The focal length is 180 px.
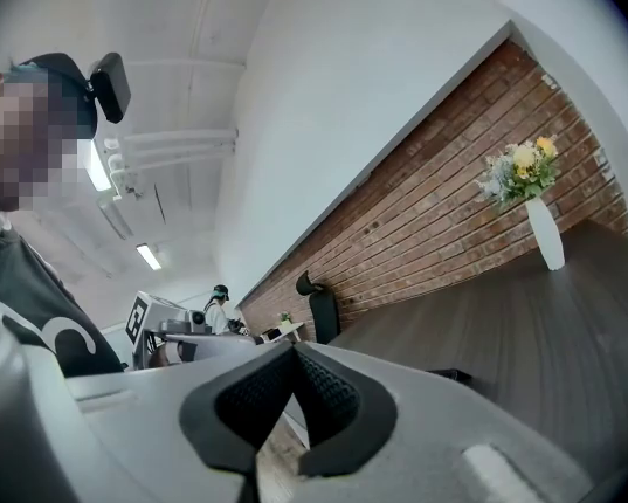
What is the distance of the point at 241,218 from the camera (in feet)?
6.631

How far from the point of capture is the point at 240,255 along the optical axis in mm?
2424

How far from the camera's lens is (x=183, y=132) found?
1.202 metres

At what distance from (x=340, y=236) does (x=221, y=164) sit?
2.019 meters

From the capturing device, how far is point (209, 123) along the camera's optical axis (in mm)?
1521

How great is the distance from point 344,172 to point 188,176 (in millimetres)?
2257

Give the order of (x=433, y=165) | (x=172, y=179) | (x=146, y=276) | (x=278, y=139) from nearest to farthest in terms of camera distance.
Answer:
(x=433, y=165) → (x=278, y=139) → (x=172, y=179) → (x=146, y=276)

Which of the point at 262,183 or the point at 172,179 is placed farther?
the point at 172,179

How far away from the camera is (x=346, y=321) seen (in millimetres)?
1302

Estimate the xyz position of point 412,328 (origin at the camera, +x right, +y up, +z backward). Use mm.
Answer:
(362, -275, -581)

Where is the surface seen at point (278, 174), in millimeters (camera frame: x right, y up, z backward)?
(-250, 564, -1230)

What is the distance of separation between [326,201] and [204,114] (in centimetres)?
172.4

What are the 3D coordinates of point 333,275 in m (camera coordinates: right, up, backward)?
(0.145, -0.172, -1.276)

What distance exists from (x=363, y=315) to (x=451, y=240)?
64.9 cm

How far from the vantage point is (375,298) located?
104.7cm

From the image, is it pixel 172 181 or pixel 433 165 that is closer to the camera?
pixel 433 165

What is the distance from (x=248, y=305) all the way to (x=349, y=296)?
2734 mm

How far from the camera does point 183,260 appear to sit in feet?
12.474

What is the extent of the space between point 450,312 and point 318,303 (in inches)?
36.27

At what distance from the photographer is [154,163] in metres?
1.203

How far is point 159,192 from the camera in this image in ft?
6.227

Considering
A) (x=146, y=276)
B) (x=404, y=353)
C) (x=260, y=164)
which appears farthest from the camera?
(x=146, y=276)

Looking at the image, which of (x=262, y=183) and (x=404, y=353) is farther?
(x=262, y=183)
